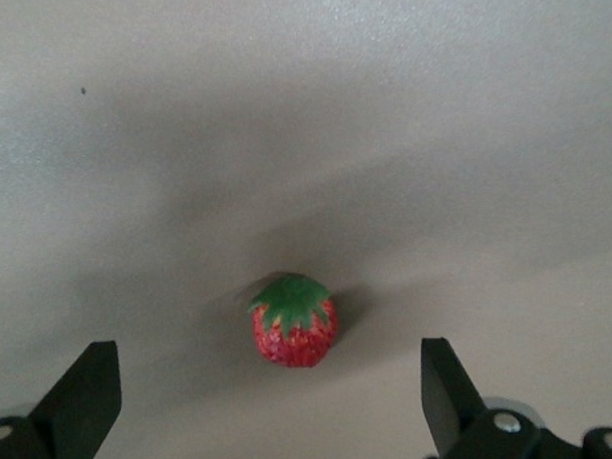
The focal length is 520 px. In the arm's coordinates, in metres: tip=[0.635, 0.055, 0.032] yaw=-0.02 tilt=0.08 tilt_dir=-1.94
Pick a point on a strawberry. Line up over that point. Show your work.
Strawberry: at (294, 317)
Spot straight below the gripper: (275, 315)
Offset right in the image ≈ 0.007 m
Offset up in the image ≈ 0.000 m
Image right, in the arm's axes = (cos(yaw), sin(yaw)) = (cos(-0.02), sin(-0.02)) = (1.000, -0.020)
Image up, in the arm's axes = (-sin(yaw), cos(yaw)) = (0.020, 1.000)
Move = offset right × image right + offset up × image up = 0.007 × (1.000, -0.020) + 0.000 × (0.020, 1.000) = (0.007, 0.000) m
New position = tip + move = (0.635, 0.055) + (0.007, 0.000) = (0.642, 0.055) m
Length of the move = √(0.007² + 0.000²) = 0.007 m
Lined up before the move (within 0.02 m)? 0.007 < 0.02, so yes
